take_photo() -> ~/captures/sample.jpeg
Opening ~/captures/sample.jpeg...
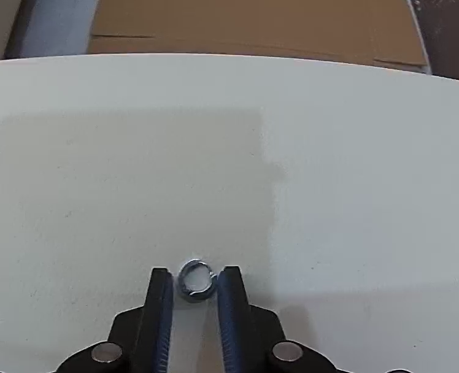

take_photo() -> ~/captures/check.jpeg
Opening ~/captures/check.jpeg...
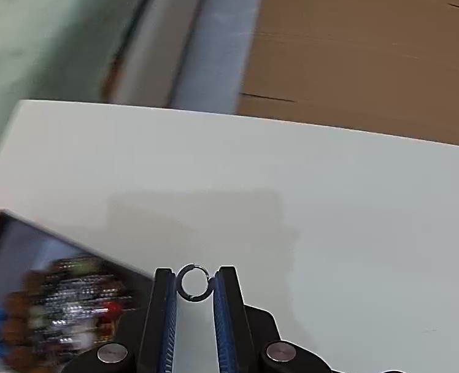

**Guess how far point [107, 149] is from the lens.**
269 millimetres.

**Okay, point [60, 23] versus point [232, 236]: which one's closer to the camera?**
Point [232, 236].

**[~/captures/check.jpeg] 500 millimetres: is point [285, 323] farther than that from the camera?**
No.

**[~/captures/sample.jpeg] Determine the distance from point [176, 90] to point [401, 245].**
108 millimetres.

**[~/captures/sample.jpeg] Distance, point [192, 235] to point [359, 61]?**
671 millimetres.

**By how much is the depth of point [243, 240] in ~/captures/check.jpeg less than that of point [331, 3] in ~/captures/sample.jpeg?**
483 millimetres.

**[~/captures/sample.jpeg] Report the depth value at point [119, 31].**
659 millimetres.

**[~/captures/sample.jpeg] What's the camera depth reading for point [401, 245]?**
137 millimetres.

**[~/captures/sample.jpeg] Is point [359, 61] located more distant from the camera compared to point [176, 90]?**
Yes.

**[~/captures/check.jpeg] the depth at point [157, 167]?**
260 millimetres.

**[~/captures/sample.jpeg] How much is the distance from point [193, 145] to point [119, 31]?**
620 millimetres.

